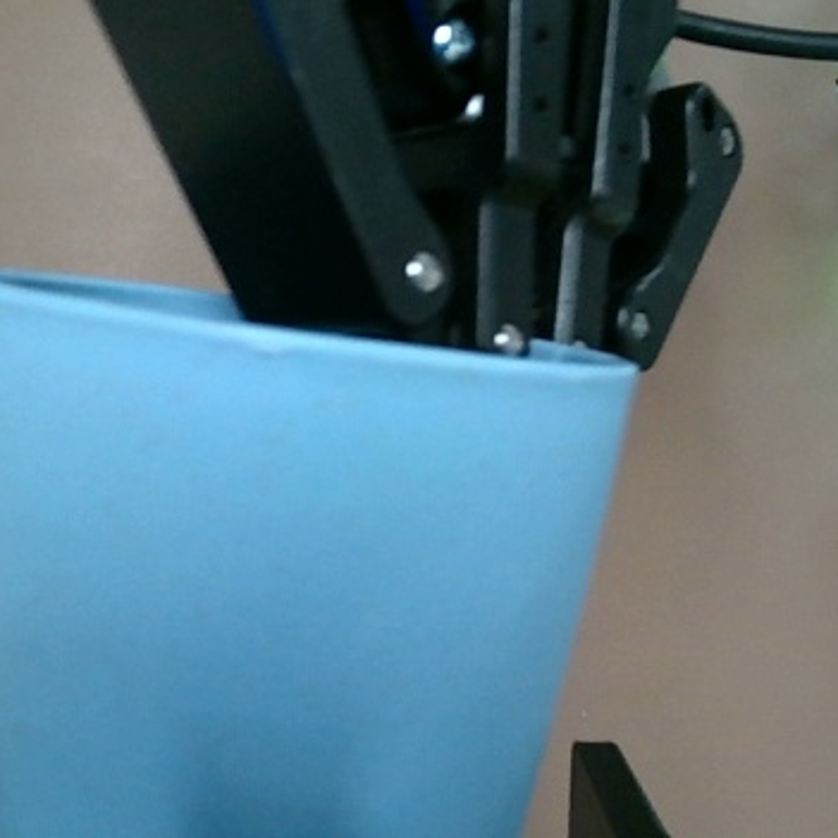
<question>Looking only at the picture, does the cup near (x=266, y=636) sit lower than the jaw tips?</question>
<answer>no</answer>
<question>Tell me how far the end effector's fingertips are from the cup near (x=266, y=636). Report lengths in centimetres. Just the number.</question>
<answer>8</answer>
